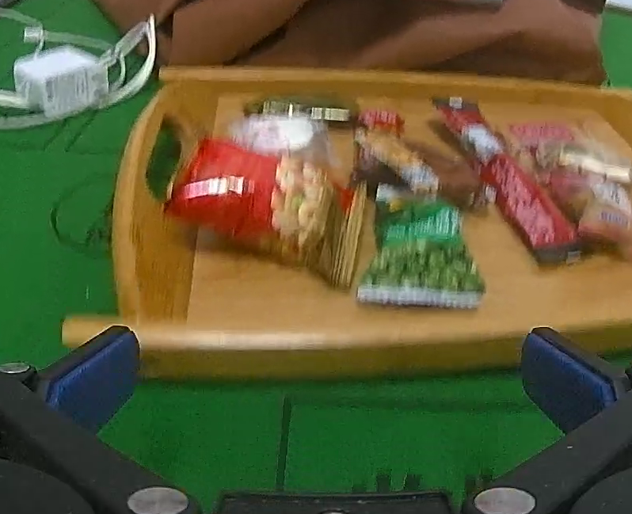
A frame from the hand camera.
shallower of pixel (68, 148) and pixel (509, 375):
pixel (509, 375)
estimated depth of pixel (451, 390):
9 inches
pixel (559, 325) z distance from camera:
9 inches
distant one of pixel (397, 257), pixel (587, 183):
pixel (587, 183)
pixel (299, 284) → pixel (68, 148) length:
8 inches
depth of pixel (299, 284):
10 inches
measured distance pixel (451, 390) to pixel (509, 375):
1 inch
